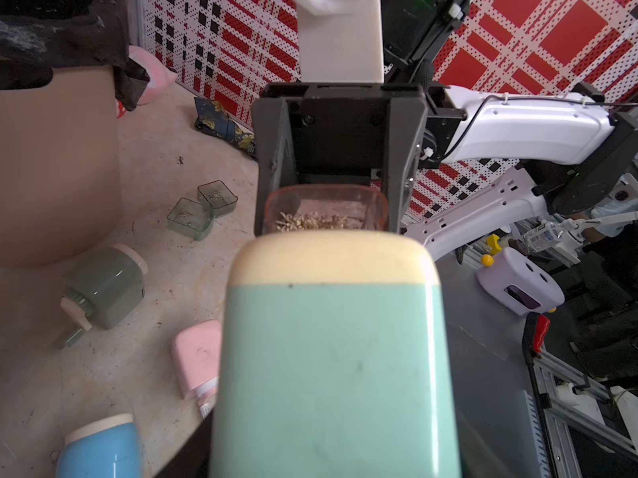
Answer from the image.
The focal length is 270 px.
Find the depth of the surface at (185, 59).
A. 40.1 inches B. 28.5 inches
B
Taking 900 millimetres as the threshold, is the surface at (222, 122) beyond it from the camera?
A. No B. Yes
A
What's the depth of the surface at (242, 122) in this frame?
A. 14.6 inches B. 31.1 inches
B
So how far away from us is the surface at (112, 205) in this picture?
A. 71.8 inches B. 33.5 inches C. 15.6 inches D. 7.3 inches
C
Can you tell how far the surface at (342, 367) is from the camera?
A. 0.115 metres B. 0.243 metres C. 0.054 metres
C
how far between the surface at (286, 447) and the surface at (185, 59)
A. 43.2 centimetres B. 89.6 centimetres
B
